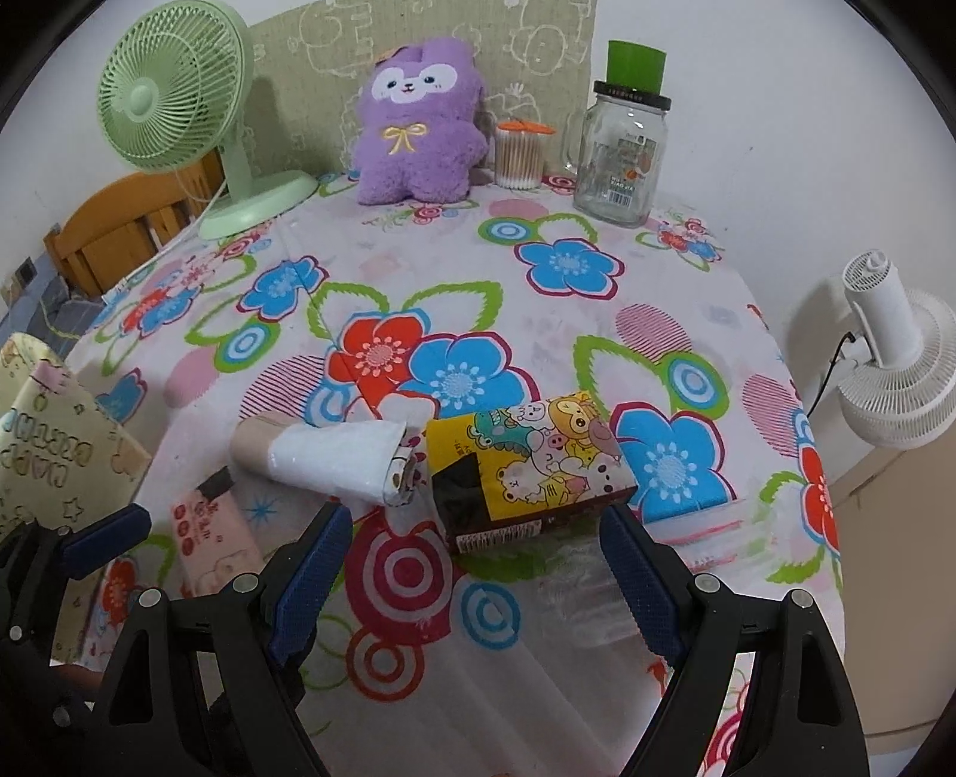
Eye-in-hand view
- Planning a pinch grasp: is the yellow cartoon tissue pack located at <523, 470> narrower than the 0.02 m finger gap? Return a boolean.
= False
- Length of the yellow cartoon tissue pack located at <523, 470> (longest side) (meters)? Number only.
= 0.071
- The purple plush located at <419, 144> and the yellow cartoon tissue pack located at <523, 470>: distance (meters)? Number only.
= 0.319
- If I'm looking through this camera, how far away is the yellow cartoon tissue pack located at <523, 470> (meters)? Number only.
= 0.129
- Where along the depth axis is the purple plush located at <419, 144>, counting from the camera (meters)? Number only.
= 0.280
